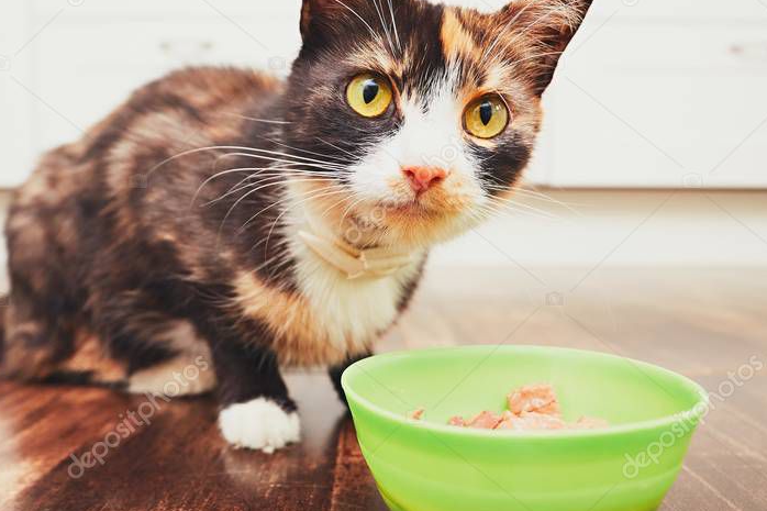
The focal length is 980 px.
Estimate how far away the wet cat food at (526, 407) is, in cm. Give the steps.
Endpoints: (448, 424), (601, 420)
True span ≈ 5.1 cm
Apparent span = √((601 - 448)² + (424 - 420)²) = 153 px
Depth = focal length · true span / apparent span = 980 · 5.1 / 153 = 32.7 cm
